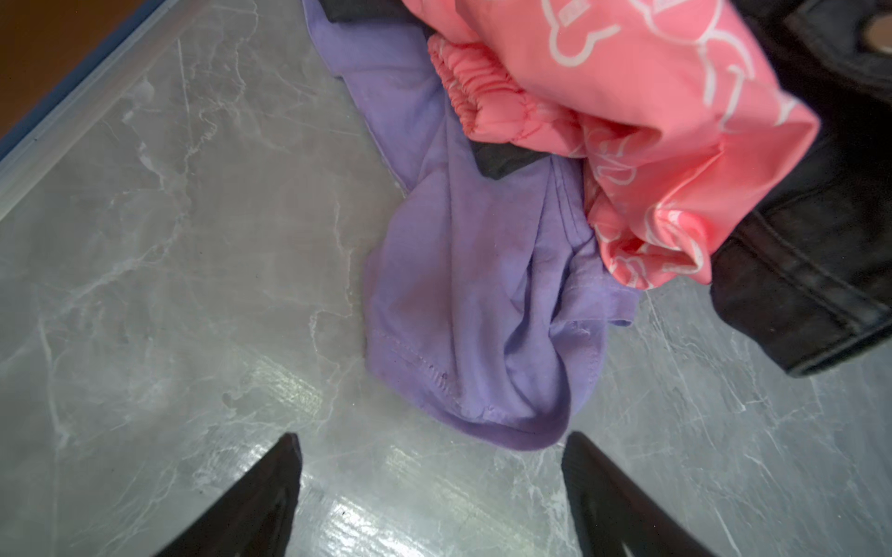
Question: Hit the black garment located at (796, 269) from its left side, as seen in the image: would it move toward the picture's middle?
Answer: no

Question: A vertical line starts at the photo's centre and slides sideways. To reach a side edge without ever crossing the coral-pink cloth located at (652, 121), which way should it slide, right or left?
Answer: left

